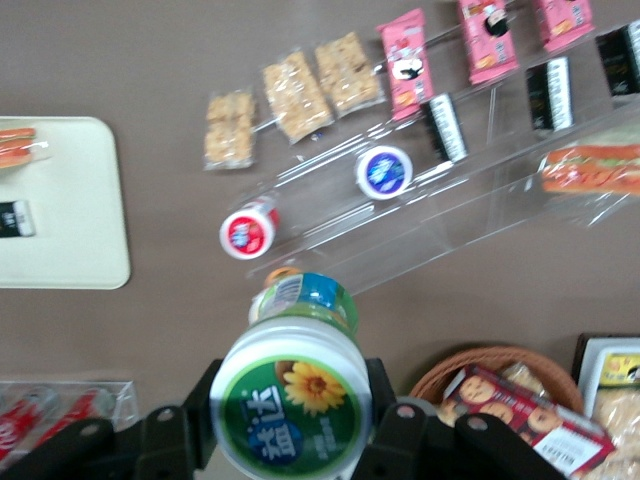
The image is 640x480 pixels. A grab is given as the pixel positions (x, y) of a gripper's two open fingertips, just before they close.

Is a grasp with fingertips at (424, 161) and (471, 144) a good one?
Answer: Yes

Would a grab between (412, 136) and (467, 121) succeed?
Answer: Yes

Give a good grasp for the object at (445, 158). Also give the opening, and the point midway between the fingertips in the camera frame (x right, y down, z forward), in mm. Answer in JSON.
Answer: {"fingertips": [[419, 138], [461, 121]], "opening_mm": 51, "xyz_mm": [137, -130, 453]}

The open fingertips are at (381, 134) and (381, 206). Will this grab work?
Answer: Yes

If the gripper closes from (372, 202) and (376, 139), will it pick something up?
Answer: Yes

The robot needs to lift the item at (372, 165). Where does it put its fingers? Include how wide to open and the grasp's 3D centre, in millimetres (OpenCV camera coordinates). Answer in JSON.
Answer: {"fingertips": [[364, 201], [397, 140]], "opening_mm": 77, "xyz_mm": [64, -78, 438]}

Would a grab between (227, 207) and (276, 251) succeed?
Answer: Yes

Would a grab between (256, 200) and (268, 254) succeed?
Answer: Yes

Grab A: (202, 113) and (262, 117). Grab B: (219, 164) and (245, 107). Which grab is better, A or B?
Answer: A

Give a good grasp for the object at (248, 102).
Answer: [[203, 130], [260, 129]]

